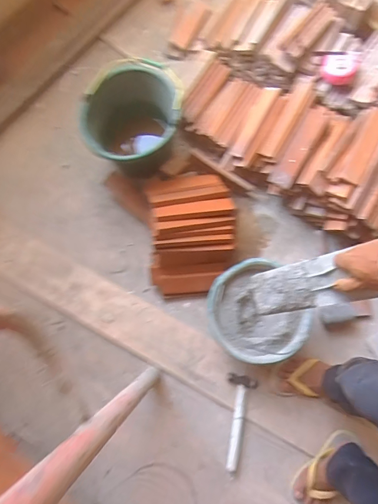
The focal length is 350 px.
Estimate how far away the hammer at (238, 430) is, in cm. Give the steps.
Opposite edges: (237, 374), (235, 474)
True size across the line of sight ≈ 28.8 cm
Size in pixels = √((237 - 235)² + (474 - 374)²) = 100 px
Depth = focal length × true size / size in pixels = 350 × 28.8 / 100 = 100.8 cm
